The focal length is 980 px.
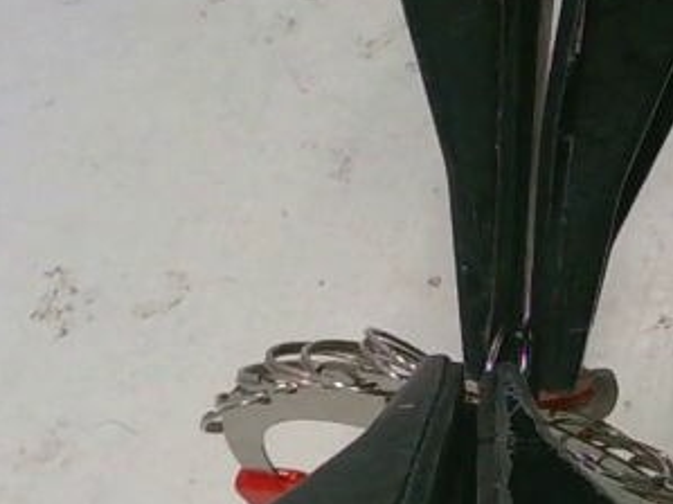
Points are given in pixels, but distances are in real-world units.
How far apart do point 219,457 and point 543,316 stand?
0.221 meters

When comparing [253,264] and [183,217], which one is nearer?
[253,264]

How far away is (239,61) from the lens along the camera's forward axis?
47.9cm

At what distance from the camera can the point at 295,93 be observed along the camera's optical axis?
45.3cm

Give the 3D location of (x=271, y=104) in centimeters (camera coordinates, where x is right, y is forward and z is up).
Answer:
(-2.7, 45.4, 6.6)

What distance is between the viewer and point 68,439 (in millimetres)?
378

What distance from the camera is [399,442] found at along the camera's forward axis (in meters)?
0.106

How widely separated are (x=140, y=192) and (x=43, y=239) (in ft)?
0.149

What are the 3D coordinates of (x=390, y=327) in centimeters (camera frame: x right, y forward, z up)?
(2.1, 35.9, -2.8)

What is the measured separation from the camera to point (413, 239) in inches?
14.95

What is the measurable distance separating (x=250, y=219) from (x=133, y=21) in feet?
0.547

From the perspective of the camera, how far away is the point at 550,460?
9.7 centimetres

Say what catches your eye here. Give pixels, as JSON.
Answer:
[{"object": "keyring", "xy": [311, 374]}]

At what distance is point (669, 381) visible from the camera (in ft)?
1.010

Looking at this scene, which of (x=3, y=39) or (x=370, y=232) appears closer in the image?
(x=370, y=232)

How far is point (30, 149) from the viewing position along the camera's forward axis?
0.489 meters

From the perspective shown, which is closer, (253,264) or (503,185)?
(503,185)

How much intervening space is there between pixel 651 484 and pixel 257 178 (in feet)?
0.917
